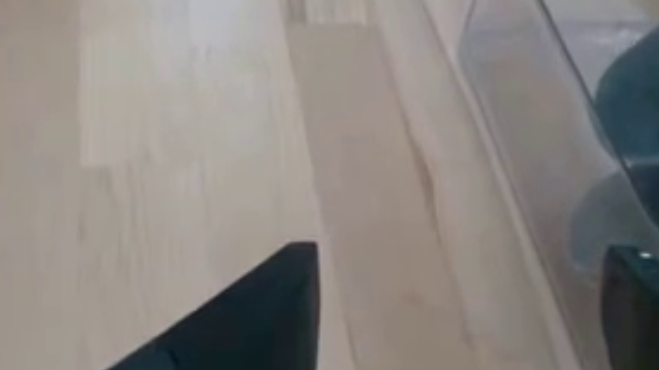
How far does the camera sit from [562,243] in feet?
1.08

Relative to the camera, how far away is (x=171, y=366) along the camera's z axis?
0.07 metres

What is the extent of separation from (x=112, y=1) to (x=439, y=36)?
160mm

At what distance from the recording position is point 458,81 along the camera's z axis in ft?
1.23

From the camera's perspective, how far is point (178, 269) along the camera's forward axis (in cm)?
29.4

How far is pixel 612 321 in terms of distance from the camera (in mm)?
100

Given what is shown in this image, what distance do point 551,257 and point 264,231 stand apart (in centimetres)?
12.1

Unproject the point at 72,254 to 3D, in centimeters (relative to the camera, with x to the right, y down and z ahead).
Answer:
(-9.3, 2.5, 29.0)

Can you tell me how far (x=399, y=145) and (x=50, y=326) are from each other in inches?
6.32

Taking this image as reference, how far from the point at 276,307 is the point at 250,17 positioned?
0.31 m

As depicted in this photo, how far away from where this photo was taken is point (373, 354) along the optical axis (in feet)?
0.94

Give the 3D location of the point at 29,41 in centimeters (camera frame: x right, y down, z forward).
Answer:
(-13.0, -6.3, 34.5)

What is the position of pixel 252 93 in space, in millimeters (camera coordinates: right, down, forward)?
(-34, -41, 350)

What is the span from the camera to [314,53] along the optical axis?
37.0 centimetres

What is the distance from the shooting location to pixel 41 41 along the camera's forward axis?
34.7 centimetres

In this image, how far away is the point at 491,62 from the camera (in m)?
0.39

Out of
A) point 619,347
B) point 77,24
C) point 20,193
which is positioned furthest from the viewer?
point 77,24

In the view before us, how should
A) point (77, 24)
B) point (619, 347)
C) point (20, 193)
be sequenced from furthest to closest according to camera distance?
point (77, 24)
point (20, 193)
point (619, 347)

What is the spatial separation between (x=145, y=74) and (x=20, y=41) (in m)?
0.06

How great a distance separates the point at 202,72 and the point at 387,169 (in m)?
0.10

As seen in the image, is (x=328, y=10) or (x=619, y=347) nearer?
(x=619, y=347)

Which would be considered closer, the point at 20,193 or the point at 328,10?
the point at 20,193
